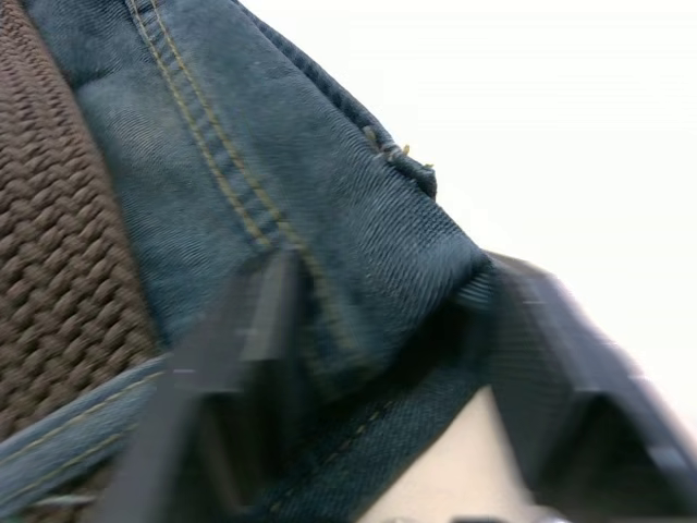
> Which is the closer of the two, the spot at pixel <70, 57> or the spot at pixel <325, 101>?
The spot at pixel <325, 101>.
> which is deeper the spot at pixel <579, 331> or the spot at pixel <442, 239>
The spot at pixel <442, 239>.
> what depth is the spot at pixel <90, 318> at
I need it in millimetres. A rough figure will do.
84mm.
> Is the spot at pixel <74, 33> at less than 110mm from the camera? Write 1 for yes and 0 for no.
0
